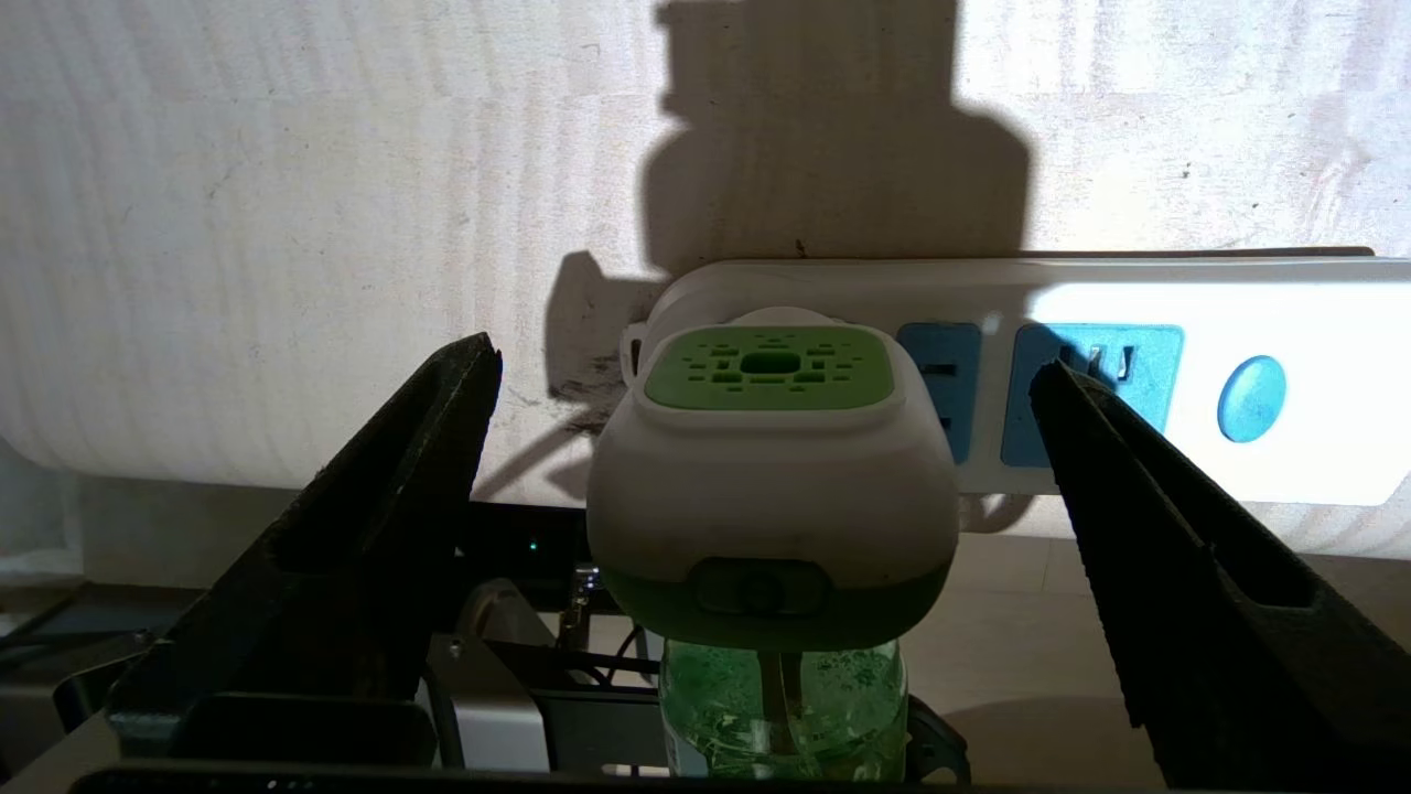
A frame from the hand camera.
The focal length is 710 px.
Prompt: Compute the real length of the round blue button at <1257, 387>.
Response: 1.9 cm

